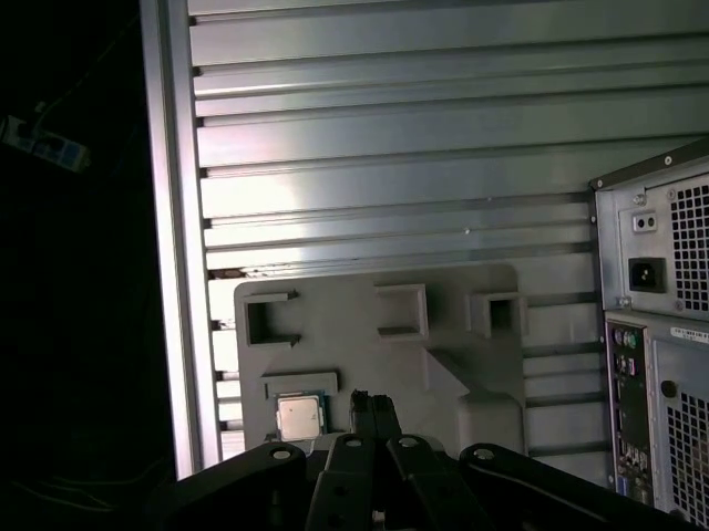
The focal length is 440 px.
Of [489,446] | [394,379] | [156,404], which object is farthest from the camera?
[156,404]

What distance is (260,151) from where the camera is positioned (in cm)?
34.1

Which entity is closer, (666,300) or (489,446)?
(489,446)

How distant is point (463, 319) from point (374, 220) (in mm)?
102

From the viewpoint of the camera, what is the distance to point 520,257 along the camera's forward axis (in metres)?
0.34

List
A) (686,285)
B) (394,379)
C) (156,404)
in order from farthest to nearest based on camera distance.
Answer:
1. (156,404)
2. (394,379)
3. (686,285)

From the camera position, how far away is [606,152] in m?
0.34

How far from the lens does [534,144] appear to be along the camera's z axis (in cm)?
34.0

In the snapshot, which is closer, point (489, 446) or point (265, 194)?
point (489, 446)

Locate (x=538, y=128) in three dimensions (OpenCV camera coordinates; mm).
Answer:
(145, -113, 340)

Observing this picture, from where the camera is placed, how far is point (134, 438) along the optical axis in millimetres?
1182

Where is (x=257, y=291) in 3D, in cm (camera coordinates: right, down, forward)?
(-7.3, 1.3, 33.7)

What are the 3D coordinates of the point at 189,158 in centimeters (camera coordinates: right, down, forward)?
(-12.6, -9.0, 34.1)

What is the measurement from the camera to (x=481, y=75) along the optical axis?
33.9 centimetres

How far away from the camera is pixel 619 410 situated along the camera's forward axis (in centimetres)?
31.8

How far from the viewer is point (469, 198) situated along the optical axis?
341 mm

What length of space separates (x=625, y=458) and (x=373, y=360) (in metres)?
0.20

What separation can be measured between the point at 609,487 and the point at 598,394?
0.243 ft

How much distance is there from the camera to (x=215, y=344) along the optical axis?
0.34 m

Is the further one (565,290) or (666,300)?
(565,290)

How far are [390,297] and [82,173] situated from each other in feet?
3.77

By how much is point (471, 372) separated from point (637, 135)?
0.23 metres

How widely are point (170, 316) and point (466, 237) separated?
240 mm
